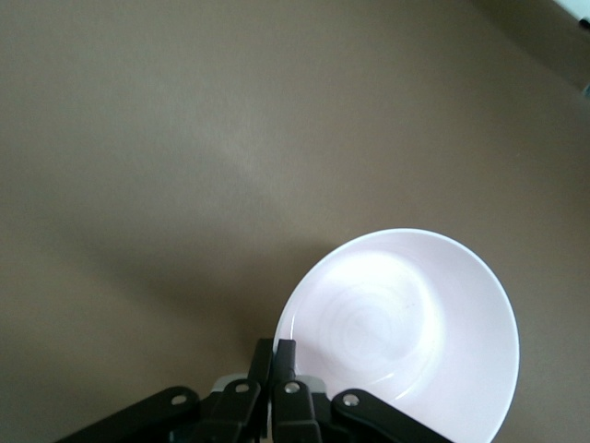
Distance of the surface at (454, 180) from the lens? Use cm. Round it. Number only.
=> 30
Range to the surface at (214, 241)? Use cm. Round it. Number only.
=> 27
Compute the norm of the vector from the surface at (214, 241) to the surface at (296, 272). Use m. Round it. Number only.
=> 0.07
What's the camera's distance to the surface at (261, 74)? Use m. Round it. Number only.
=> 0.27
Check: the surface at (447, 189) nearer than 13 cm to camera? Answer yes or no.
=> no
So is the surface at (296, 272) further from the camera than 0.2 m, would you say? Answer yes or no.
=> yes
